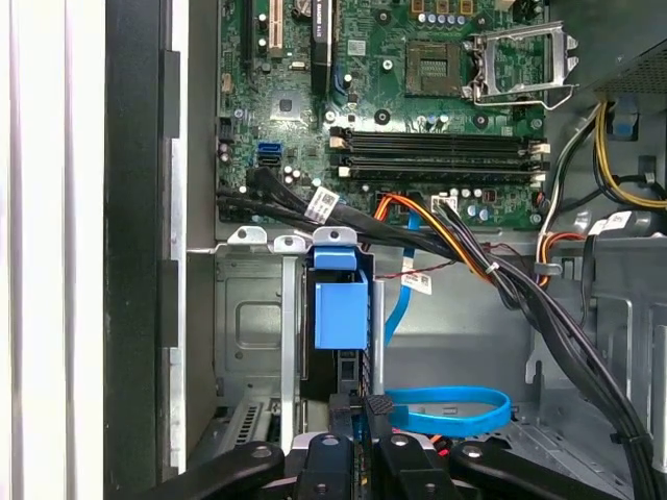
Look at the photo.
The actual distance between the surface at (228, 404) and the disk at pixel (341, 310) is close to 19.3 cm.
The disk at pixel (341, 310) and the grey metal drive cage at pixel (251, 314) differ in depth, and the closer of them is the disk.
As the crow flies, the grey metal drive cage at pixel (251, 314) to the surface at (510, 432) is 20.7 cm.
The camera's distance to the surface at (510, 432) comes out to 29.3 cm.
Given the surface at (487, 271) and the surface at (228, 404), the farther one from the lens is the surface at (228, 404).
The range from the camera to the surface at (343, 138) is 28.9 cm.
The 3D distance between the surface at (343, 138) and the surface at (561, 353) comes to 18.9 cm.
